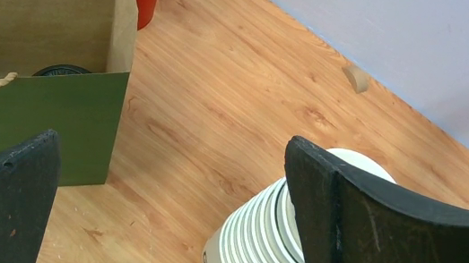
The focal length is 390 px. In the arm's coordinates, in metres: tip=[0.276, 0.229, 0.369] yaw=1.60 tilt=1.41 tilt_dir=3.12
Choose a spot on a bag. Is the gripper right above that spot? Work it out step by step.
Bag: pixel (10, 10)
Where the gripper would land: (106, 256)
Offset right in the image ≈ -0.117 m
Offset up in the image ≈ 0.177 m
Image right, in the arm's axes = (cos(yaw), sin(yaw)) = (cos(1.60), sin(1.60)) = (-0.029, 1.000)
Image up, in the arm's axes = (-sin(yaw), cos(yaw)) = (-1.000, -0.029)
Move = offset right · image right + offset up · image up = -0.117 · (-0.029, 1.000) + 0.177 · (-1.000, -0.029) = (-0.174, -0.122) m
Target = tip + move = (0.276, 0.229) + (-0.174, -0.122) = (0.102, 0.107) m
Length of the move = √((-0.174)² + (-0.122)²) = 0.213 m
Lined up (within 0.02 m)? 0.213 ≥ 0.02, so no
